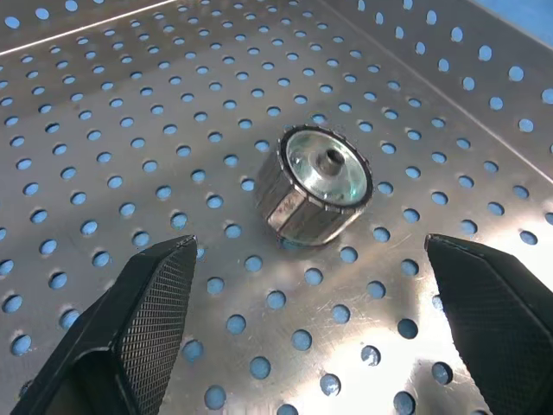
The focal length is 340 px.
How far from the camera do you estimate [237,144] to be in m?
0.16

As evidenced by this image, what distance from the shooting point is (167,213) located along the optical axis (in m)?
0.14

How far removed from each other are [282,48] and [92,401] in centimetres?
18.7

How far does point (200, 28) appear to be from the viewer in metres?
0.20

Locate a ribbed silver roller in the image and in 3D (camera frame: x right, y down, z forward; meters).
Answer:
(320, 185), at (0.015, -0.007, 0.107)

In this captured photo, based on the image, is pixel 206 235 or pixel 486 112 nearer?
pixel 206 235

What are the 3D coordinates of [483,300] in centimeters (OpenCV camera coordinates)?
(4.7, 2.1, 7.5)

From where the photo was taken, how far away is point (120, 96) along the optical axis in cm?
17.1

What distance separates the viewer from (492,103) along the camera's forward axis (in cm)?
15.6

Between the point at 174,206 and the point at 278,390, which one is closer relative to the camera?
the point at 278,390

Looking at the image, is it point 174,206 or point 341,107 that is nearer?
point 174,206

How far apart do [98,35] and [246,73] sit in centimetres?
9.3

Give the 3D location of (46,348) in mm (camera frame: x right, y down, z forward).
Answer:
(-72, 46, 109)

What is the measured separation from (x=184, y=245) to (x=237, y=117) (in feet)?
0.29

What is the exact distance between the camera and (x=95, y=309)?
0.208 ft

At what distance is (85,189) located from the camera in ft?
0.47

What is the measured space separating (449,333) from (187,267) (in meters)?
0.09

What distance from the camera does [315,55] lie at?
0.625 ft
